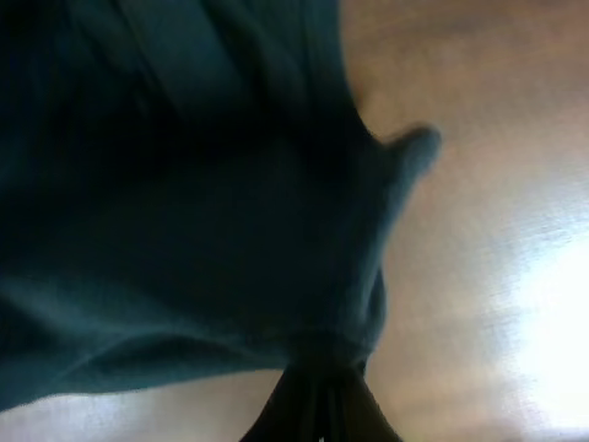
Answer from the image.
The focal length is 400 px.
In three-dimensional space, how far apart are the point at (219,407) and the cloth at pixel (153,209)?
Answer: 172 mm.
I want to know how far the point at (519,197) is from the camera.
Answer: 254 mm.
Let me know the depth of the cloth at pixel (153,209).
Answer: 277 mm.
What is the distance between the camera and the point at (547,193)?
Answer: 251 mm.
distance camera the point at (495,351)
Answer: 279 mm.
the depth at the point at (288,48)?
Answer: 254 mm.
